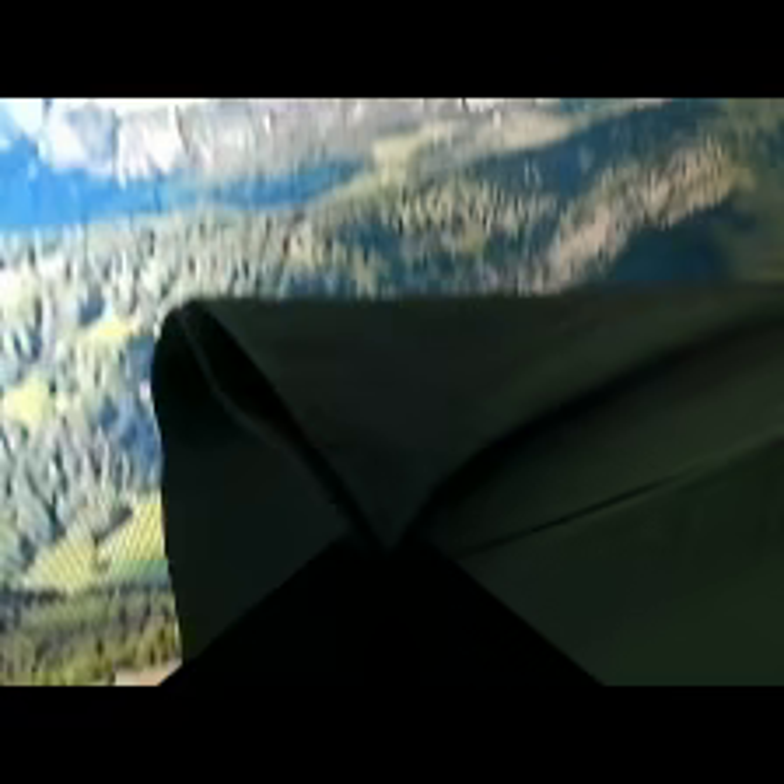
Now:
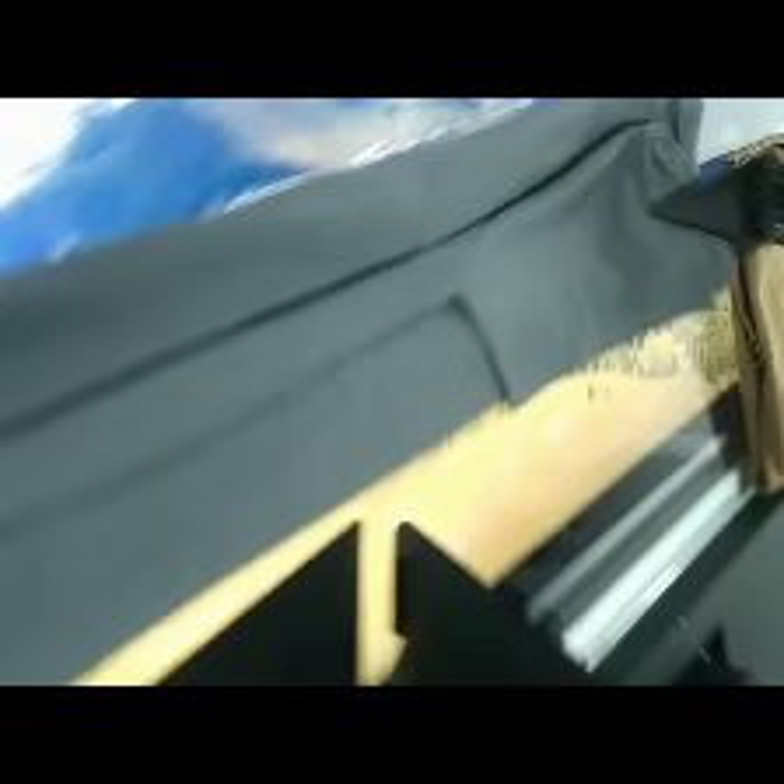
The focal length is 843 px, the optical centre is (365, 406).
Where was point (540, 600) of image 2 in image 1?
out of view
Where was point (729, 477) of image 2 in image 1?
out of view
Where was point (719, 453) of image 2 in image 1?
out of view
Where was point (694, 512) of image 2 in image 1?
out of view
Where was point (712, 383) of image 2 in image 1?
out of view
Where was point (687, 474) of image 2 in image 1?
out of view
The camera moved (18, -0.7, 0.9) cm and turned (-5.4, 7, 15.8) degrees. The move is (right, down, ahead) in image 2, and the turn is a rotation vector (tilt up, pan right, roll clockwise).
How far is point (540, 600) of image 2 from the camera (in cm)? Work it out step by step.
Same point in image 1: out of view, so can't triangulate
Depth ≈ 62.5 cm
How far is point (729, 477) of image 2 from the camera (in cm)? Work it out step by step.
Same point in image 1: out of view, so can't triangulate
Depth ≈ 81.4 cm
